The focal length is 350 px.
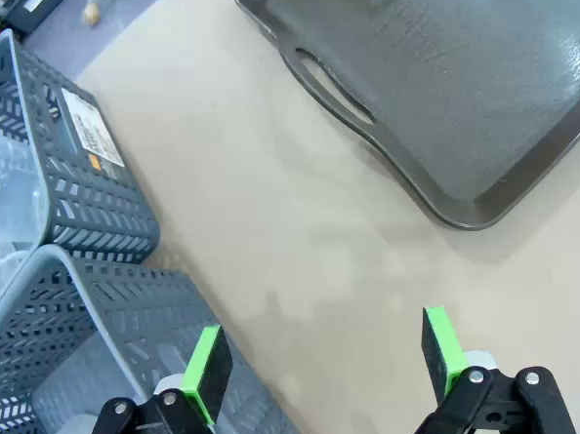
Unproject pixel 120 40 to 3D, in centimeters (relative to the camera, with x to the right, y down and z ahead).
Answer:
(-18.4, -19.4, 32.4)

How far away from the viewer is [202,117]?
284 mm

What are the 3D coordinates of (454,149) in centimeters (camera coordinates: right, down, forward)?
(11.6, -4.8, 23.0)

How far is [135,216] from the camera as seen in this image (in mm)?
250

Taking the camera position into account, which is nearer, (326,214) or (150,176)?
(326,214)

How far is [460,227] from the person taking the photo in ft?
0.65

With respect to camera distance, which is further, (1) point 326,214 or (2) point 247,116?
(2) point 247,116

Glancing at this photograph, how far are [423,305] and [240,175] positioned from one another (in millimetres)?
164

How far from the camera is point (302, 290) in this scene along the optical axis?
9.74 inches

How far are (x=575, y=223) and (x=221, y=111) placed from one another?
0.29 meters

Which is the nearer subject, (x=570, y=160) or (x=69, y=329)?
(x=570, y=160)

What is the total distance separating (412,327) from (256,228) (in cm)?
13.3

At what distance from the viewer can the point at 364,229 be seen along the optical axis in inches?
9.54

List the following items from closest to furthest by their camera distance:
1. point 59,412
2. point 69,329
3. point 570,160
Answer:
point 570,160 → point 69,329 → point 59,412

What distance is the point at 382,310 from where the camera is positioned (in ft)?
0.76

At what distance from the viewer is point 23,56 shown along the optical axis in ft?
0.68

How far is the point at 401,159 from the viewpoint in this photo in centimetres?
22.1

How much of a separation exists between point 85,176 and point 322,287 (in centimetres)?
18.1

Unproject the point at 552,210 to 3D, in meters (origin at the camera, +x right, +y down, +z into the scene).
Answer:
(0.192, -0.006, 0.211)

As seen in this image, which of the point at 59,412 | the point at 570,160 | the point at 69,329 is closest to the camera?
the point at 570,160

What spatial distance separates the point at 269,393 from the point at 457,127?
23.8 cm

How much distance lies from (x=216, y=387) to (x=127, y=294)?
0.09 m

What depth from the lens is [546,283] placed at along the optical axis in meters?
0.21
